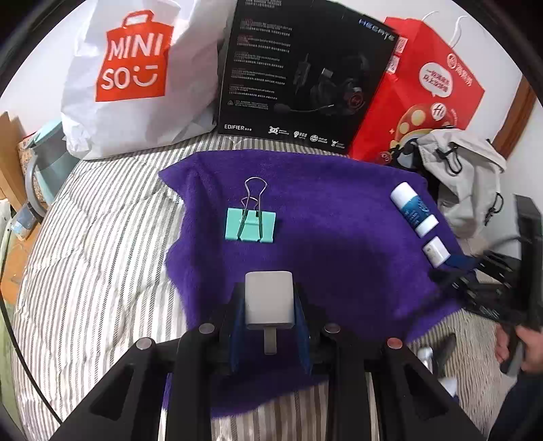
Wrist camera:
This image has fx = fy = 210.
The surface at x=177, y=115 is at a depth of 204 millimeters.
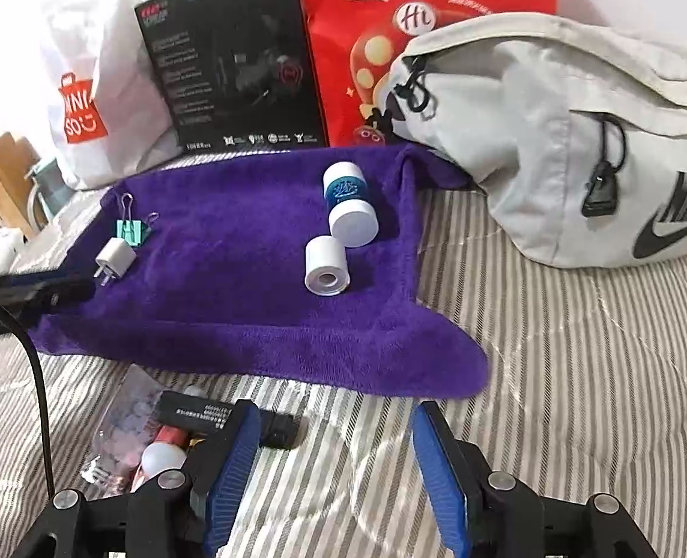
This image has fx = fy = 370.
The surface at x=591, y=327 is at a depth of 214 millimeters.
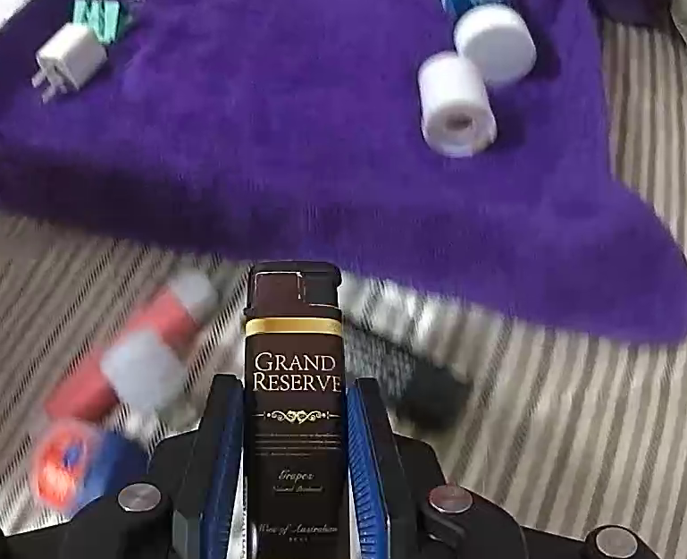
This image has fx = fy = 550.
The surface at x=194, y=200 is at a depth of 190 millimeters.
